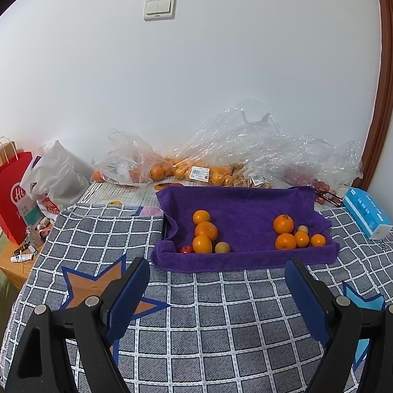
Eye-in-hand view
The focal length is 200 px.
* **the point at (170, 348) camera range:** 7.9 in
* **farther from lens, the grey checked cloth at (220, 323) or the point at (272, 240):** the point at (272, 240)
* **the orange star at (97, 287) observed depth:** 10.6 in
